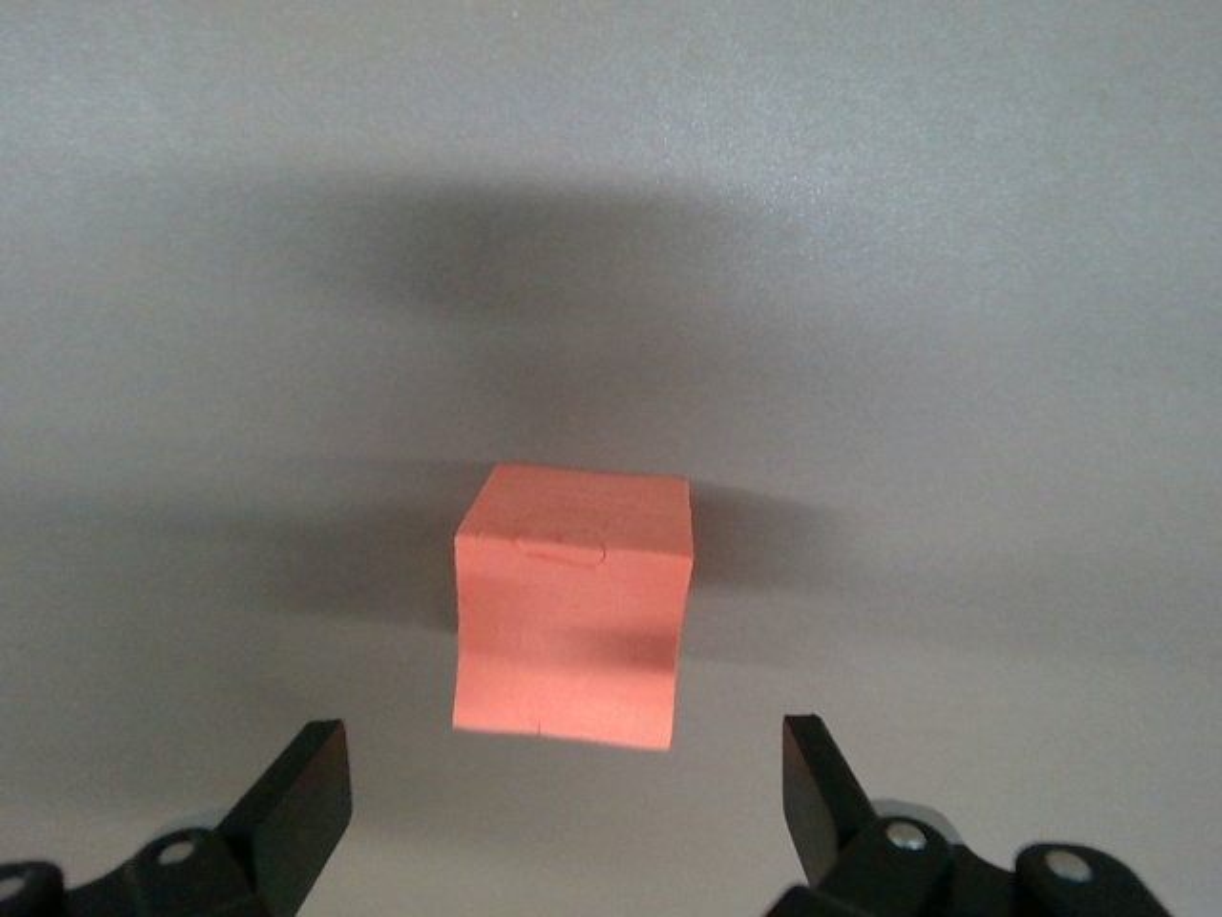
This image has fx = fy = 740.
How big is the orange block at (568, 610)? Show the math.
Actual size ≈ 8.1 cm
Edges: (557, 735), (581, 471)
Size in pixels = √((581 - 557)² + (735 - 471)²) = 265 px
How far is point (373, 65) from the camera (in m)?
0.211
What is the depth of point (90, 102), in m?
0.218
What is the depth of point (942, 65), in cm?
20.2
